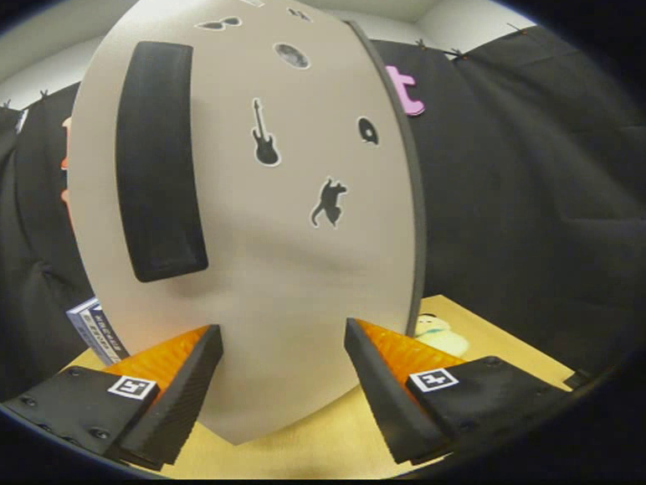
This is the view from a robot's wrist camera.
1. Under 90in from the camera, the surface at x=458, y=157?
Yes
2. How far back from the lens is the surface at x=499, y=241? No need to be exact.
102cm
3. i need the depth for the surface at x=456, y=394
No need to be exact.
7cm
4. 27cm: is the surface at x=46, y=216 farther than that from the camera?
Yes
